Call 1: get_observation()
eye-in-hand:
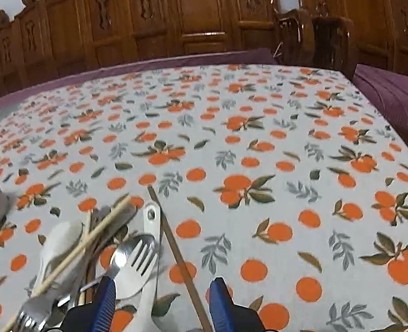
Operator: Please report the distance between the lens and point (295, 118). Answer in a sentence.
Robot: I'd say 381 mm.
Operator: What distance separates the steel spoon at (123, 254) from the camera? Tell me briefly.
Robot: Roughly 196 mm from the viewpoint.
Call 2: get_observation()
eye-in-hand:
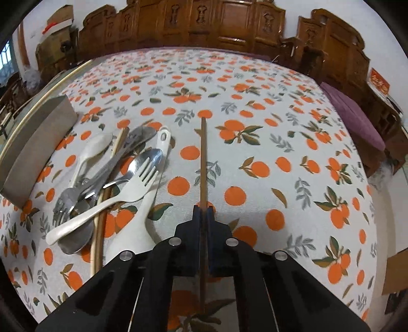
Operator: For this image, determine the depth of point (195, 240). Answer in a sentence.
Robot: It's roughly 84 mm from the lens.
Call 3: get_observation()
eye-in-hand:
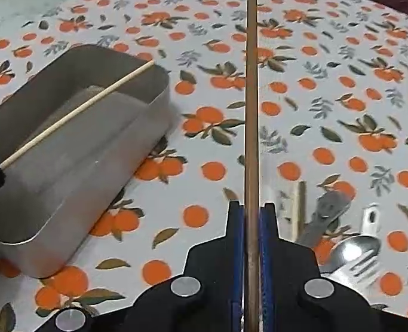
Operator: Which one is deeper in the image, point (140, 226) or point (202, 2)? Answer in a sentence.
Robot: It's point (202, 2).
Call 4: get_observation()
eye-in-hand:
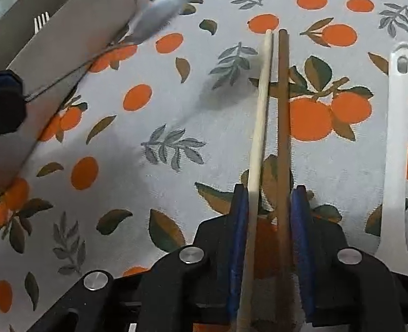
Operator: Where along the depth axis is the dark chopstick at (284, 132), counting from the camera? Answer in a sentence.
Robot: The depth is 147 mm.
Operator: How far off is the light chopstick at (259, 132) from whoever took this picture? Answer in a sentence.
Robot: I'd say 151 mm.
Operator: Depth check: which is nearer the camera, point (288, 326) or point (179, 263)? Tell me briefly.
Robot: Going with point (179, 263).
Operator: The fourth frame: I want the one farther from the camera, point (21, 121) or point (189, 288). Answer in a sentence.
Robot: Point (21, 121) is the farther one.
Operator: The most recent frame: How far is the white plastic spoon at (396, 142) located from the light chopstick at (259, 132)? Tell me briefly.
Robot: Around 67 mm.
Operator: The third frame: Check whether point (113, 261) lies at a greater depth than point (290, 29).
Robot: Nope
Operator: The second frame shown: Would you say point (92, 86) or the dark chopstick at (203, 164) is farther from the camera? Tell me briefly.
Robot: Point (92, 86).
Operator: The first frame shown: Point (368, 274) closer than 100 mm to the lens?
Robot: Nope
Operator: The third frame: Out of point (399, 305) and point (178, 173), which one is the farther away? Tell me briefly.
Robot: Point (178, 173), by depth.
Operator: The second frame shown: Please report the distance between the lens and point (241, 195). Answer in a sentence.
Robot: Point (241, 195) sits about 146 mm away.
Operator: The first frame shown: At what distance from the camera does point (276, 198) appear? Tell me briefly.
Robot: Roughly 250 mm from the viewpoint.
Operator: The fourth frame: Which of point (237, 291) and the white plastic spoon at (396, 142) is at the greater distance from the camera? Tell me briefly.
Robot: The white plastic spoon at (396, 142), by depth.
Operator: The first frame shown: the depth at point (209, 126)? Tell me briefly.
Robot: 371 mm from the camera.
